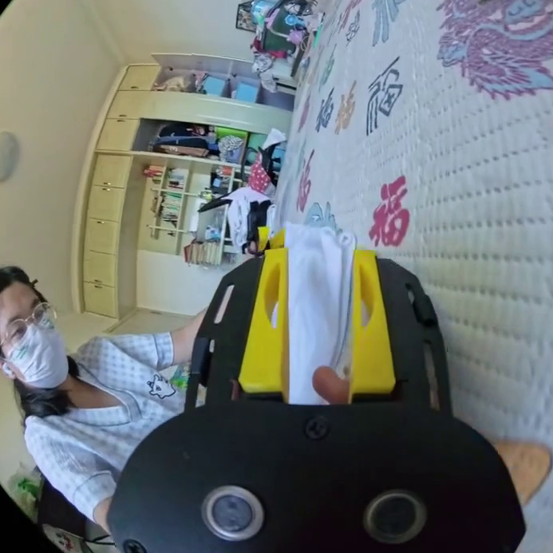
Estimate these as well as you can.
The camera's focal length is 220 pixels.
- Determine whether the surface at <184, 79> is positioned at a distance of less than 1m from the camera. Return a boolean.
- false
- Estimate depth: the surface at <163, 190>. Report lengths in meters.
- 2.632m
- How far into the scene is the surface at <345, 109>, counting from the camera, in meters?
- 0.212m
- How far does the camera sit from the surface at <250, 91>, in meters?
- 2.146m
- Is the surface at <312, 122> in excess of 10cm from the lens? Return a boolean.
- true
